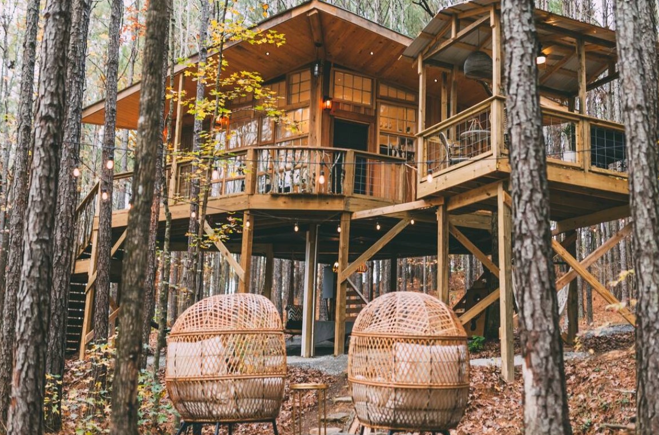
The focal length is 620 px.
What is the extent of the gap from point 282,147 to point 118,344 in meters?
9.23

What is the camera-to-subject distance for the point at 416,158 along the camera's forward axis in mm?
12165

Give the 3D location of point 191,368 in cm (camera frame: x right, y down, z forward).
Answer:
(-148, 163, 687)

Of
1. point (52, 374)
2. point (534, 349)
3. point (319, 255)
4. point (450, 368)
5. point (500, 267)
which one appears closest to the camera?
point (534, 349)

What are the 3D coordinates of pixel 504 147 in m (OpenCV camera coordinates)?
(2.82, -1.12, 9.86)

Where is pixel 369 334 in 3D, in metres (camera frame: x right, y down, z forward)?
(0.42, 1.24, 6.59)

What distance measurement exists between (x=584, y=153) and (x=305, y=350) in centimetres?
749

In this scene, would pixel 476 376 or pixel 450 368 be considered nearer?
pixel 450 368

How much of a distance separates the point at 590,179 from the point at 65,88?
8.33m

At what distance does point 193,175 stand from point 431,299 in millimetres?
6306

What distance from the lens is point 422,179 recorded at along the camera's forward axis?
1190 cm

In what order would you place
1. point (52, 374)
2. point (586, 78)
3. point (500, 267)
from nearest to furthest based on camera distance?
point (52, 374)
point (500, 267)
point (586, 78)

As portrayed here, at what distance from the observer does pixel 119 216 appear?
1610 centimetres

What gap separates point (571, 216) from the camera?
1268cm

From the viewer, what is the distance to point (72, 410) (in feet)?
33.0

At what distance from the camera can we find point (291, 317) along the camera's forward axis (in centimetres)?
1832

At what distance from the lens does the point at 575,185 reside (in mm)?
10094

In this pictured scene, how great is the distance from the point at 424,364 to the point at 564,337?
9162mm

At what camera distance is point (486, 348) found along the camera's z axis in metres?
13.0

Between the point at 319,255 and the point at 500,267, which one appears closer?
the point at 500,267

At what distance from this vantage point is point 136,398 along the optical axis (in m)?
4.37

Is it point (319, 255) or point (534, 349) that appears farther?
point (319, 255)

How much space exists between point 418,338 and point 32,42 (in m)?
7.89
